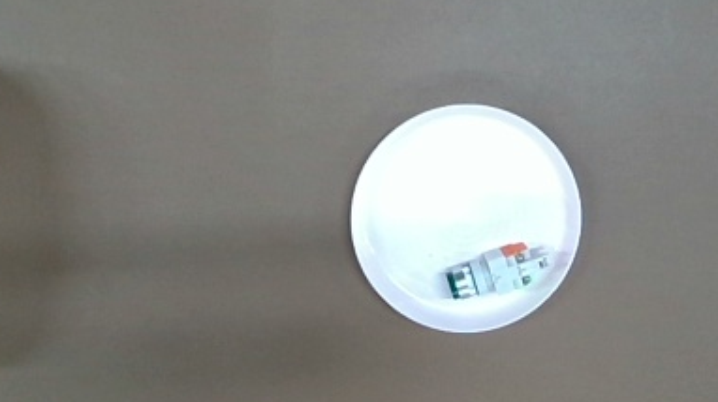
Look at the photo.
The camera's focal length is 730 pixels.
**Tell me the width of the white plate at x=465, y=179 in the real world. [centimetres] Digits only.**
18.3

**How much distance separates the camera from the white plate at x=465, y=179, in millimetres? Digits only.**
589

